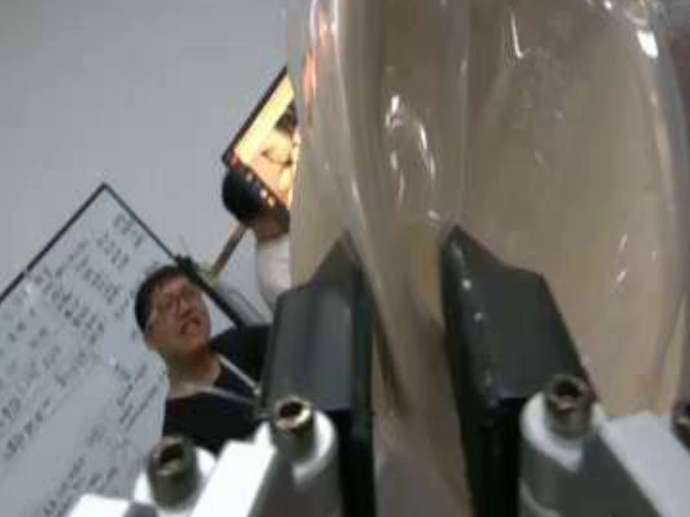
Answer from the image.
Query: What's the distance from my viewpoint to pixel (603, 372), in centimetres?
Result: roughly 16.2 cm
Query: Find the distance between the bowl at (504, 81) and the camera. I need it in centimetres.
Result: roughly 17.3 cm
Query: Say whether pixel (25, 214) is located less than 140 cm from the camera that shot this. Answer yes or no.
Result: no
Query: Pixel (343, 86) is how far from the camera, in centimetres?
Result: roughly 13.0 cm
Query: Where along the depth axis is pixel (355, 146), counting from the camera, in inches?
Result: roughly 5.0 in
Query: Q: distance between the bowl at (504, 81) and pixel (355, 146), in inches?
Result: roughly 2.6 in
